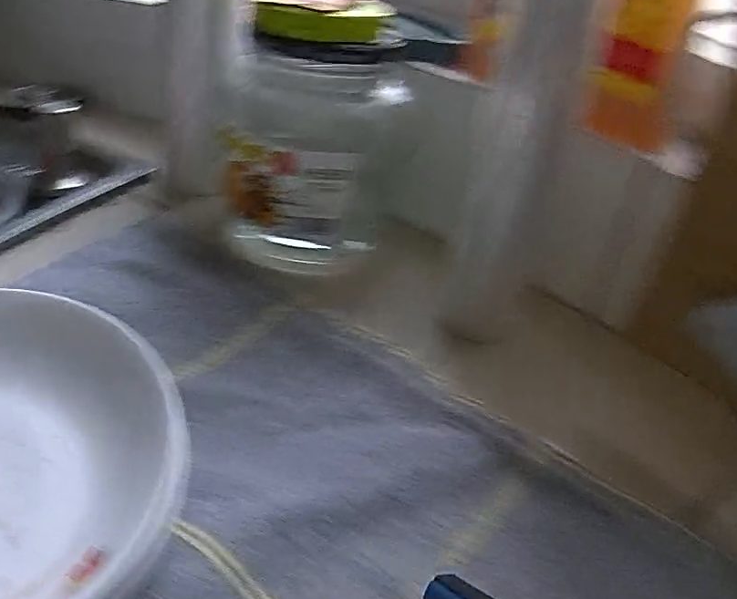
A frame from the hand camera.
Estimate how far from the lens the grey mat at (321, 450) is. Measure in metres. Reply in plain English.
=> The depth of the grey mat at (321, 450) is 0.290 m.
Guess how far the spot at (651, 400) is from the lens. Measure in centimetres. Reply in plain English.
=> The spot at (651, 400) sits 37.2 cm from the camera.
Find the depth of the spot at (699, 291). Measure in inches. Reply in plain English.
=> Relative to the camera, the spot at (699, 291) sits at a depth of 11.6 in.
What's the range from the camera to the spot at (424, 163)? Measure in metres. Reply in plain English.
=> The depth of the spot at (424, 163) is 0.448 m.
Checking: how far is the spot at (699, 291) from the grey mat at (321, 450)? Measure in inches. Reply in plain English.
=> The direct distance between the spot at (699, 291) and the grey mat at (321, 450) works out to 7.6 in.
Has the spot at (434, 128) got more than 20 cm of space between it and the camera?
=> yep
